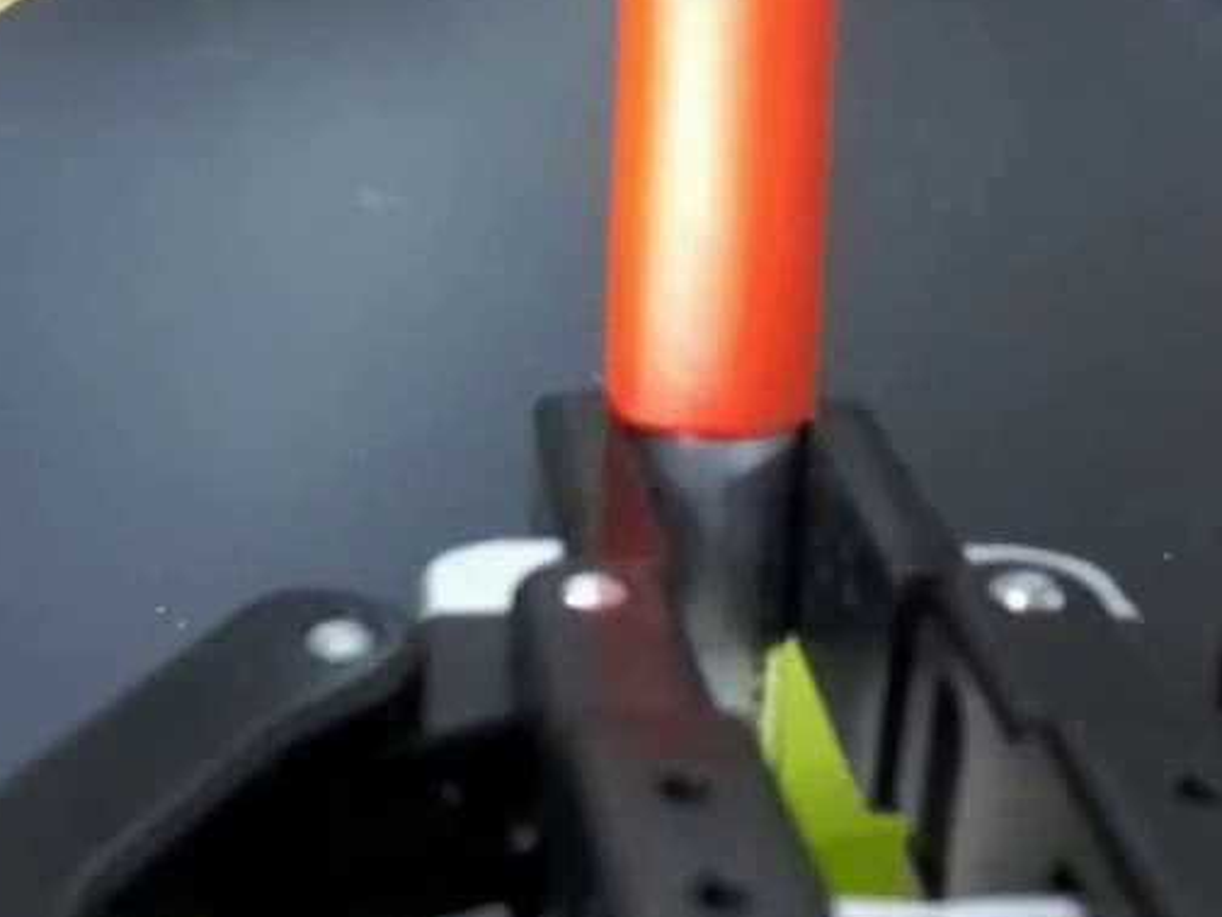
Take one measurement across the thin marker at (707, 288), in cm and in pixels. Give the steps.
True size ≈ 1.9 cm
Endpoints: (606, 284), (821, 294)
Size in pixels = √((821 - 606)² + (294 - 284)²) = 215 px
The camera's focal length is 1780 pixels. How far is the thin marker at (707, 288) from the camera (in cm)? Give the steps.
Depth = focal length × true size / size in pixels = 1780 × 1.9 / 215 = 15.7 cm
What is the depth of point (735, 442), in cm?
15.9
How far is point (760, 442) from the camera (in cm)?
15.9
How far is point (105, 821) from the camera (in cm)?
10.1
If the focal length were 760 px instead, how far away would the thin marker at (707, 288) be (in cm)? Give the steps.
Depth = focal length × true size / size in pixels = 760 × 1.9 / 215 = 6.7 cm
